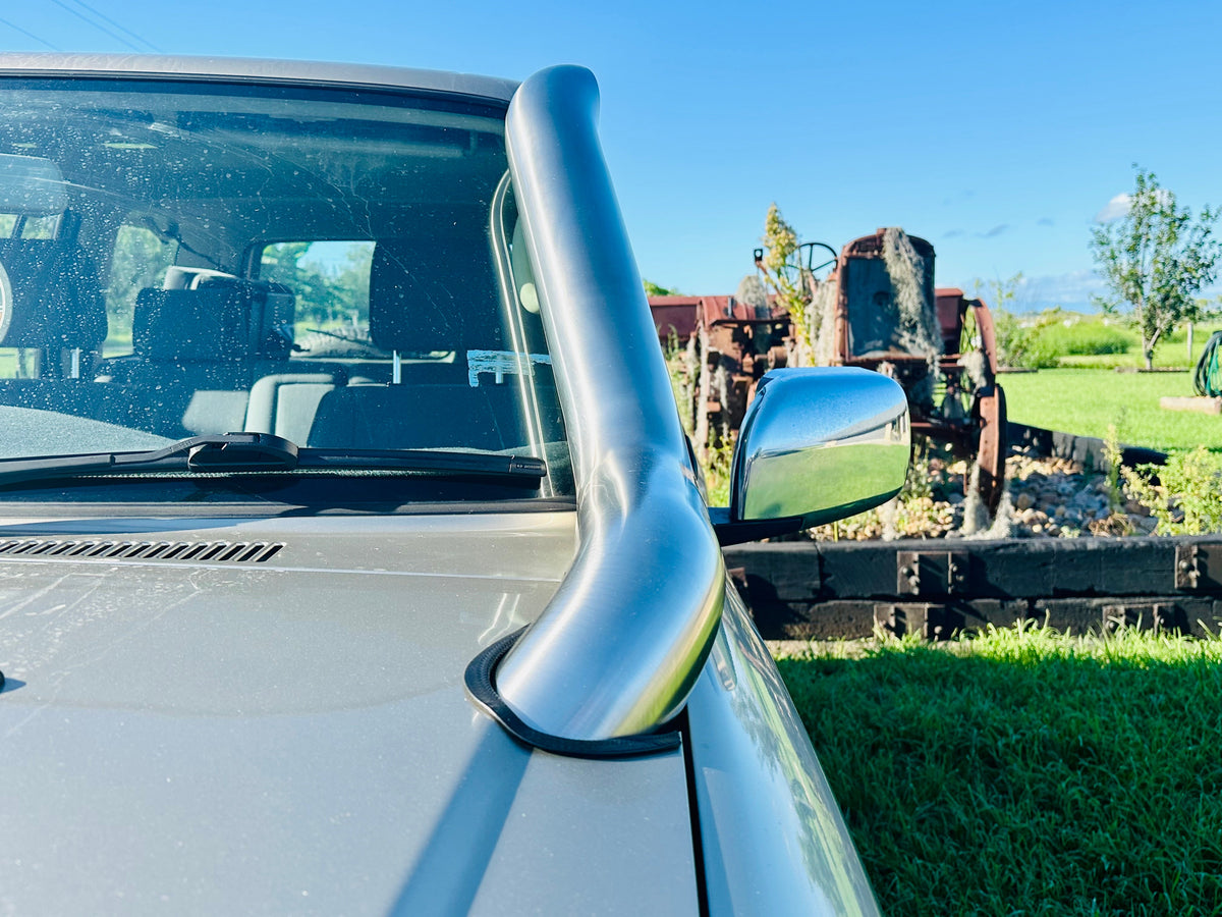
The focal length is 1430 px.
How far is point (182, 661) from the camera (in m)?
1.27
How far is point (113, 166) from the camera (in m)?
1.83
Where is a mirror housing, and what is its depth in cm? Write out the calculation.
Position in the image: (815, 452)
Opposite edges: (715, 526), (900, 389)
Apparent span = sqrt((900 - 715)**2 + (526 - 389)**2) = 230 px
Real span ~ 26.9 cm
Distance = focal length * real span / apparent span = 1430 * 26.9 / 230 = 167.2 cm
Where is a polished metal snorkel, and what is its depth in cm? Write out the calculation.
Position in the image: (612, 442)
Opposite edges: (568, 66), (636, 732)
Apparent span = sqrt((636 - 568)**2 + (732 - 66)**2) = 669 px
Real span ~ 68.0 cm
Distance = focal length * real span / apparent span = 1430 * 68.0 / 669 = 145.4 cm
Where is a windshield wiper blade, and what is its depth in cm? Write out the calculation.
Position in the image: (424, 461)
Opposite edges: (299, 456), (546, 466)
Apparent span = sqrt((546 - 299)**2 + (466 - 456)**2) = 247 px
Real span ~ 29.2 cm
Distance = focal length * real span / apparent span = 1430 * 29.2 / 247 = 169.1 cm
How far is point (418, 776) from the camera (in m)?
1.16
